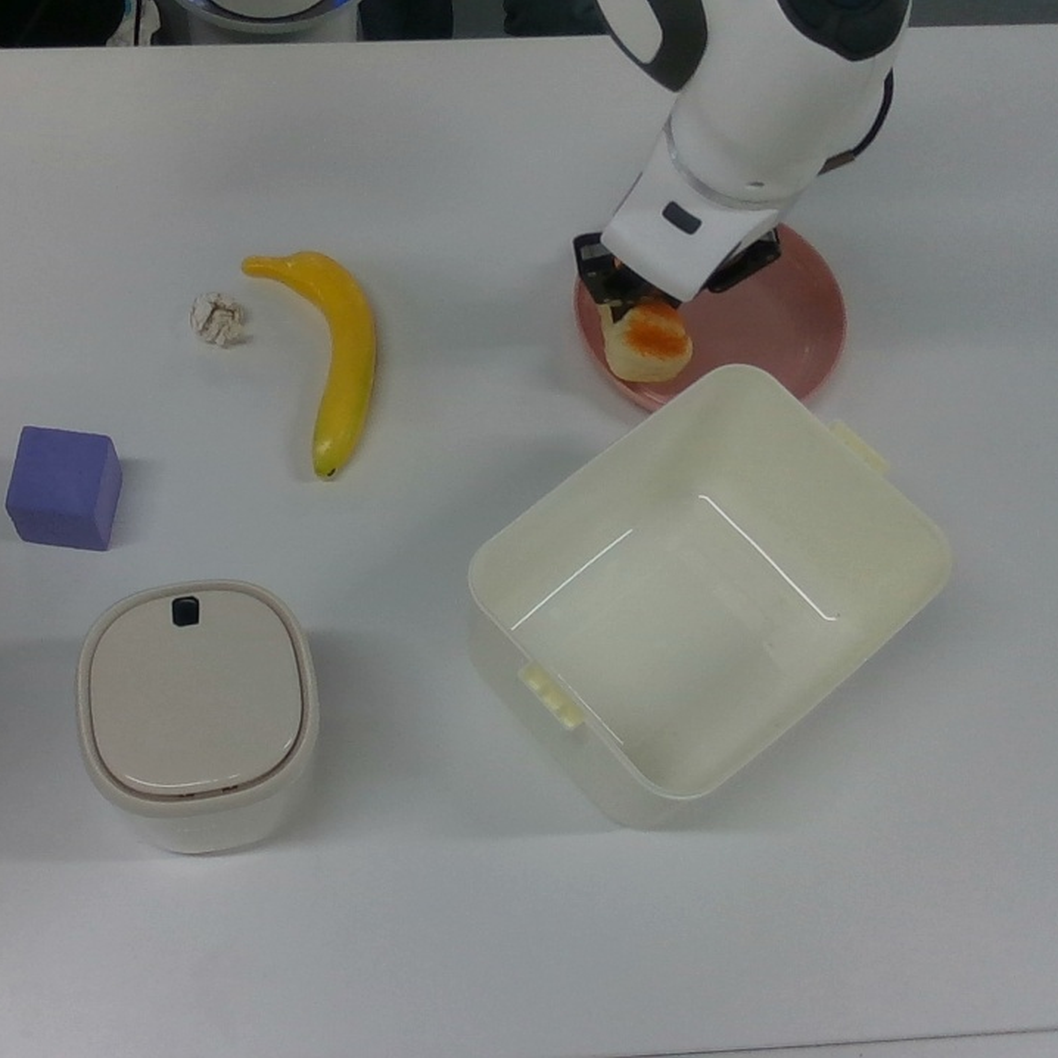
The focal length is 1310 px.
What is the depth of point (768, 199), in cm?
71.4
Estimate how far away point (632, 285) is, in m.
0.882
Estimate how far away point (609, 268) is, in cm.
85.8
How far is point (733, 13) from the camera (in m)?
0.629
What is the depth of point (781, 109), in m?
0.636
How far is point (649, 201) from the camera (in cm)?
73.2
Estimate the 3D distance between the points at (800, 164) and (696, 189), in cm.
6.4
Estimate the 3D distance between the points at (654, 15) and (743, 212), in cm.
12.3
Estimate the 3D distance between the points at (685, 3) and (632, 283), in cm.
25.1
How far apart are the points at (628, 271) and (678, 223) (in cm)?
15.8
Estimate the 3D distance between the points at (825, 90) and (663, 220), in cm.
12.8
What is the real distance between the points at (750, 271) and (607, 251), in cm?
10.8
